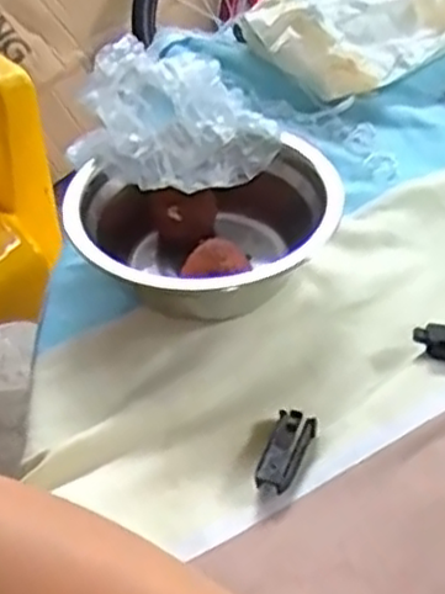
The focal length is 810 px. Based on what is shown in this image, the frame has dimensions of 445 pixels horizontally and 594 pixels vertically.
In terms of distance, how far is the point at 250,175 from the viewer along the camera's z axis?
444 mm

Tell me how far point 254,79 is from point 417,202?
167 millimetres

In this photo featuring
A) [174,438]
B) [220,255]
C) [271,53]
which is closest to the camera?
[174,438]

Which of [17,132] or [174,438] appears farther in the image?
[17,132]

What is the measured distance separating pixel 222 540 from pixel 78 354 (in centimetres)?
12.8

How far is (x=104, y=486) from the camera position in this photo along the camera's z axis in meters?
0.33

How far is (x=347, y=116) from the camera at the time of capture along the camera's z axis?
1.770 ft

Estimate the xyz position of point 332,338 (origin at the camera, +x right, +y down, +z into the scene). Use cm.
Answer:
(5.4, 2.0, 40.0)

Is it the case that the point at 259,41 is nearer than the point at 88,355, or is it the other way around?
the point at 88,355

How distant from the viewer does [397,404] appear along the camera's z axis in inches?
14.24

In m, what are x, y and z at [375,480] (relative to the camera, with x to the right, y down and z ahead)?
(0.063, 0.076, 0.334)

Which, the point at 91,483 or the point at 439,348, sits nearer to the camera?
the point at 91,483

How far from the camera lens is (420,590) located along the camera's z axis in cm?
30.0

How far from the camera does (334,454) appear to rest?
0.34 m

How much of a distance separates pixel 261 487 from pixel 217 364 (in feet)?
0.24

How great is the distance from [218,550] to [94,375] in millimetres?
115

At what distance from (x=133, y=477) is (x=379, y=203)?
0.23 m

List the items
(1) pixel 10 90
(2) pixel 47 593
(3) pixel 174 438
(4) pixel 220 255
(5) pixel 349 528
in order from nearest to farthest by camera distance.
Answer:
(2) pixel 47 593, (5) pixel 349 528, (3) pixel 174 438, (4) pixel 220 255, (1) pixel 10 90

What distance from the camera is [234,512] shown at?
1.083ft

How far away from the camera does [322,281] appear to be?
42.0 cm

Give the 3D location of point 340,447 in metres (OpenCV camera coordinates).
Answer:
(0.051, 0.065, 0.348)

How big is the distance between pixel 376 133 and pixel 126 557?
1.141 feet

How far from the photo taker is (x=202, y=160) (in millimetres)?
439
